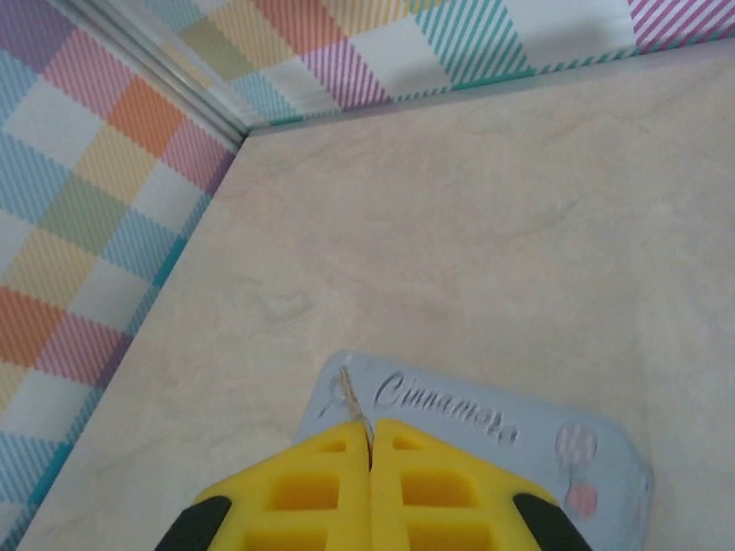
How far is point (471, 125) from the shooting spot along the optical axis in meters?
0.42

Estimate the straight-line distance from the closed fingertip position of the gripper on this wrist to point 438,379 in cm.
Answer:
14.6

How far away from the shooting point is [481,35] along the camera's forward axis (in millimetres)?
416

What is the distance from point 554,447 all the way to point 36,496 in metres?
0.75

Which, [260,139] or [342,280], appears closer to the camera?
[342,280]

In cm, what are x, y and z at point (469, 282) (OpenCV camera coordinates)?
(8.1, 0.4, 34.2)

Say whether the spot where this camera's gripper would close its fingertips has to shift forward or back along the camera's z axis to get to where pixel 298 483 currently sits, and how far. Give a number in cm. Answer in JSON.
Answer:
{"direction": "back", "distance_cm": 2.1}

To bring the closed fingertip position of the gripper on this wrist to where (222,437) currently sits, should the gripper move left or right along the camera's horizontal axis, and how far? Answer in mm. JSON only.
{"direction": "left", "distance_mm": 134}

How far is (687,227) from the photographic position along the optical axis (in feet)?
0.88

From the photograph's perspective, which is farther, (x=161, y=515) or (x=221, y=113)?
(x=221, y=113)

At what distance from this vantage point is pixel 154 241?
2.355 feet

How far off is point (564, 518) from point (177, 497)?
0.46m

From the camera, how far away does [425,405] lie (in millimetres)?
231

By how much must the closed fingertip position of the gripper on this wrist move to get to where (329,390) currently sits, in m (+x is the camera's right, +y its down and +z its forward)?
(-0.022, 0.034, 0.181)

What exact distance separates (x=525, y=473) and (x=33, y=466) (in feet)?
2.36

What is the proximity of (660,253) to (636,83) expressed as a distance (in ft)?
0.49

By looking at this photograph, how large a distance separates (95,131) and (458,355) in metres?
0.61

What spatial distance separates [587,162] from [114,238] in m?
0.64

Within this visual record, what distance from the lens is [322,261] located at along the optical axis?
0.46 meters

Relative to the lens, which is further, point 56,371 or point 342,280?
point 56,371

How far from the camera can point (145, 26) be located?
0.63m

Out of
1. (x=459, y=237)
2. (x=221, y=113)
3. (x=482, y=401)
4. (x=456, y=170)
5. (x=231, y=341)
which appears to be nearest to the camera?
(x=482, y=401)

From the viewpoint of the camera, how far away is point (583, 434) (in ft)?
0.59

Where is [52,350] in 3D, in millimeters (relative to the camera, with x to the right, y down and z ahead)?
(-439, 104, 633)

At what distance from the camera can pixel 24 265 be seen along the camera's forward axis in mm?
599

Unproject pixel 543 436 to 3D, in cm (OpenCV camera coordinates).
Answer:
(7.7, 6.8, 19.0)

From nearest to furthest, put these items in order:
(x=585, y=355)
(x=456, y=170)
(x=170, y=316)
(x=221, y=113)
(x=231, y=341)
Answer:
(x=585, y=355), (x=456, y=170), (x=231, y=341), (x=170, y=316), (x=221, y=113)
